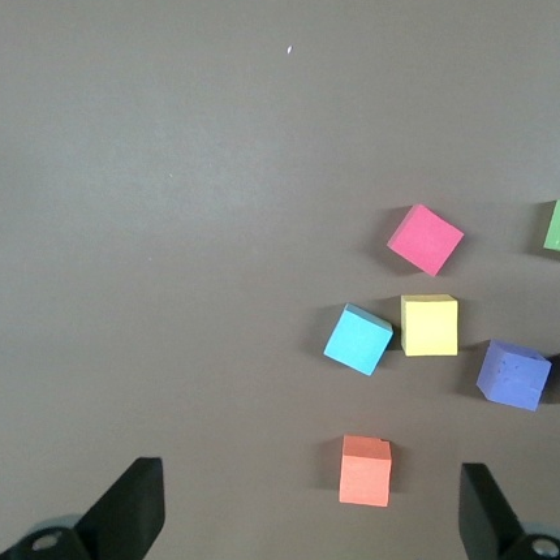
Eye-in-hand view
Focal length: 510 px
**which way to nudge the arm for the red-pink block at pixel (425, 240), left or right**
right

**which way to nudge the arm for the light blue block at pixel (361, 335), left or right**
right

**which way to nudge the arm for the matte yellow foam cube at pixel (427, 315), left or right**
right

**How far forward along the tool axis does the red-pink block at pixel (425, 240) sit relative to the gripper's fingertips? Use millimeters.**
415

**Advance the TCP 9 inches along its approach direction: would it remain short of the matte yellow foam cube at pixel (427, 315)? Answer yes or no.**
yes

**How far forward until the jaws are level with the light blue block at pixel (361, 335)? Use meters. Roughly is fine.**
0.42

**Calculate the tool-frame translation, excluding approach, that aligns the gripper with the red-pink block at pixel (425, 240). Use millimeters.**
101 to the right and 92 up

